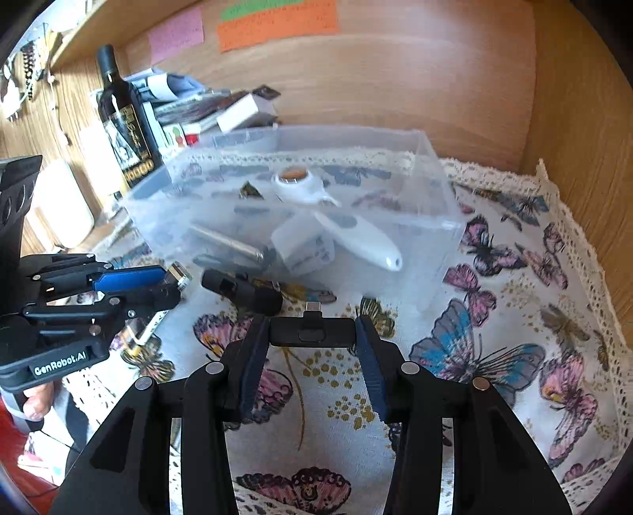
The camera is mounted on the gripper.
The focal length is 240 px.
(1) Camera-to-point at 284,428 range?
Solution: 0.108m
(2) Camera-to-point at 428,157 range?
Solution: 0.166m
(3) Camera-to-point at 300,138 range?
Solution: 0.248m
(4) Camera-to-point at 299,423 range?
Solution: 0.110m
(5) Camera-to-point at 310,237 range?
Solution: 0.137m
(6) Camera-to-point at 270,64 range?
Solution: 0.295m
(7) I need the actual distance from the point at 428,157 to the point at 299,423, not the on-screen one.
Solution: 0.205m
(8) How far away does the point at 123,199 sit from the point where this was shot?
Solution: 0.164m
